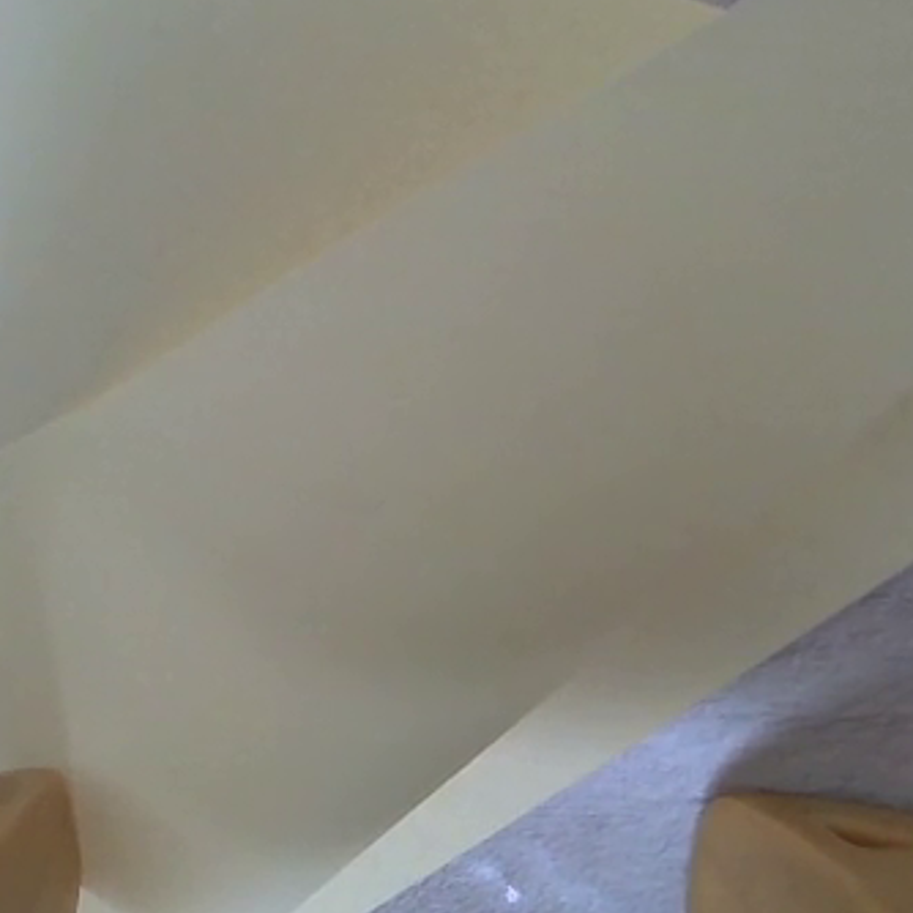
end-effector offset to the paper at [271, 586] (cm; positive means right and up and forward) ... -1, 2, 0
